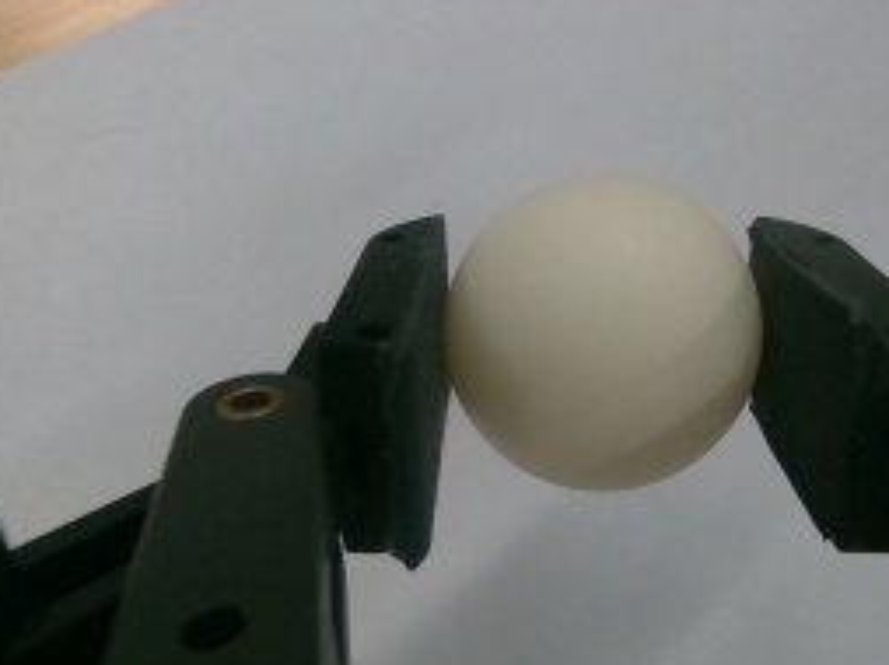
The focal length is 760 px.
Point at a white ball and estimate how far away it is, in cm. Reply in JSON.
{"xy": [603, 306], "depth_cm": 9.6}
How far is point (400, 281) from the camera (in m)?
0.09
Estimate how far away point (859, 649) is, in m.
0.17
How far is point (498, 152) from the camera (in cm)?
22.6
